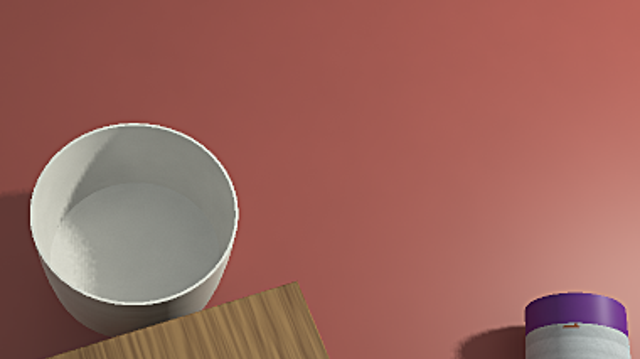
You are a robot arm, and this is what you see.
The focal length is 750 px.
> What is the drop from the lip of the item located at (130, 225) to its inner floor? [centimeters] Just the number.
4.9
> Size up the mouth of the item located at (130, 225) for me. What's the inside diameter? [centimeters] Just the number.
8.5
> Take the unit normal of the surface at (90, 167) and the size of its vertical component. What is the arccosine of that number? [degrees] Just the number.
88
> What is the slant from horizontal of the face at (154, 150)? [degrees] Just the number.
88
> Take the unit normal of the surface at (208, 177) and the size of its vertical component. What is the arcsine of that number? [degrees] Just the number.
2
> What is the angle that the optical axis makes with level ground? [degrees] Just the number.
58
